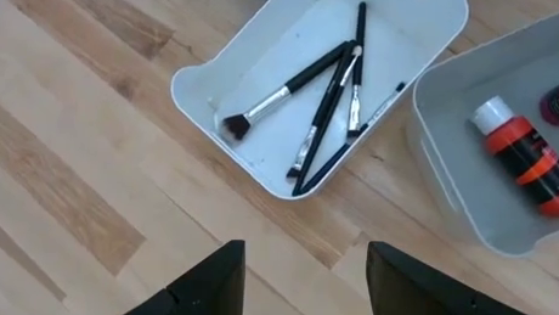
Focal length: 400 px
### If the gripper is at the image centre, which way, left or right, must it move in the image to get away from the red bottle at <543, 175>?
Left

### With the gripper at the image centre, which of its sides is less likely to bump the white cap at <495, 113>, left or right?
Left

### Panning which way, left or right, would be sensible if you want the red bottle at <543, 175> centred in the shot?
Right

